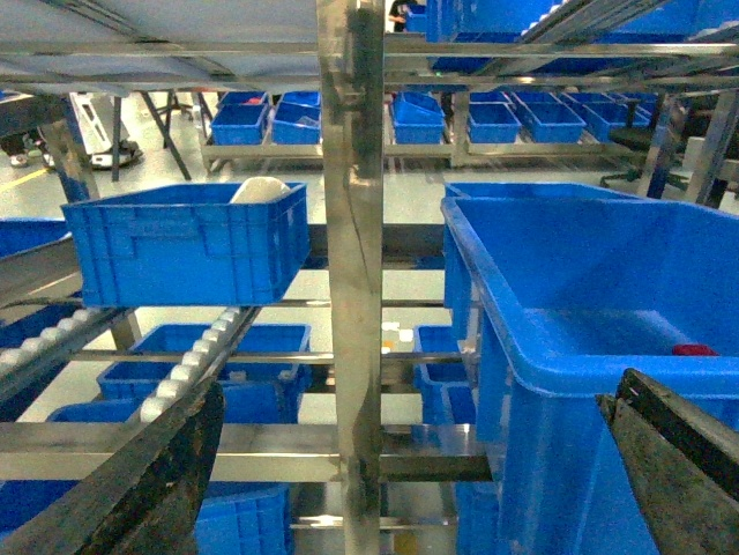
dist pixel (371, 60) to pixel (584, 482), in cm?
27.1 cm
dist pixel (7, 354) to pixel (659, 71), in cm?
97.7 cm
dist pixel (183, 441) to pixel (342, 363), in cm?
29.0 cm
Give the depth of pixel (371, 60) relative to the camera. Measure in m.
0.277 m
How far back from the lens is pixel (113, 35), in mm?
435 mm
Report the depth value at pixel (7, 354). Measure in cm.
58.3 cm
